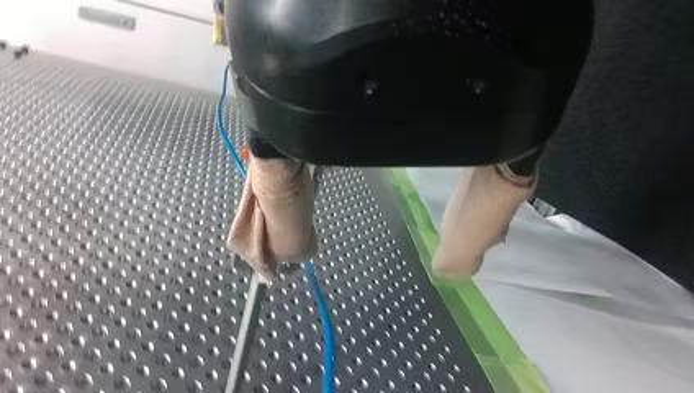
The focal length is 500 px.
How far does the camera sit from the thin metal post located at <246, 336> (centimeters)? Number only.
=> 25.8
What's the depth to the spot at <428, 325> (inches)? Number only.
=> 16.4
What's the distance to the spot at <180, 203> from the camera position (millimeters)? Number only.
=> 477
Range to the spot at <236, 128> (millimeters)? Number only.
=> 701
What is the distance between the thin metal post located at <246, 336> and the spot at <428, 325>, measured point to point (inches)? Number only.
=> 7.9
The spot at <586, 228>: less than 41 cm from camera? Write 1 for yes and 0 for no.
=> 0
